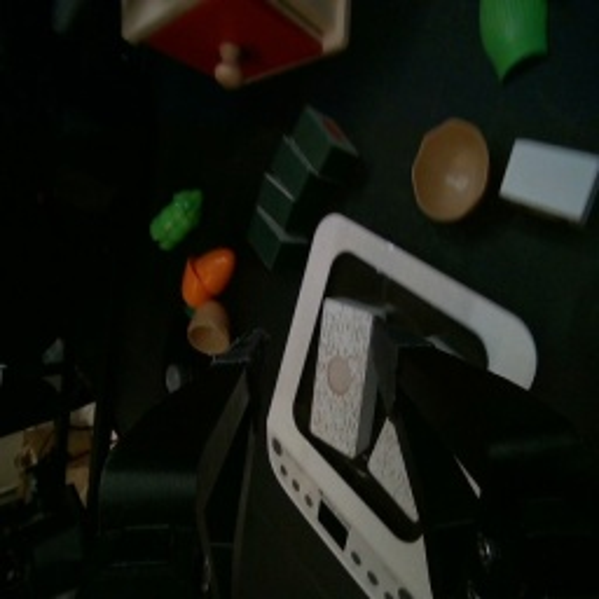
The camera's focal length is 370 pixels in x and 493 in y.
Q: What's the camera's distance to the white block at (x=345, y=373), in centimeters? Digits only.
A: 23.4
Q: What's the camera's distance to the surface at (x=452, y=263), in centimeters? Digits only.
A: 23.9
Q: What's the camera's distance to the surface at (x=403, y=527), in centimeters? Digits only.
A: 23.4
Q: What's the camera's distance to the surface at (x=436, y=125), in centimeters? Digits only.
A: 24.4
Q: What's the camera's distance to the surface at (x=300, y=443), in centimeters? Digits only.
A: 28.8
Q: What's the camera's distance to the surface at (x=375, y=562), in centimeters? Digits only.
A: 25.3
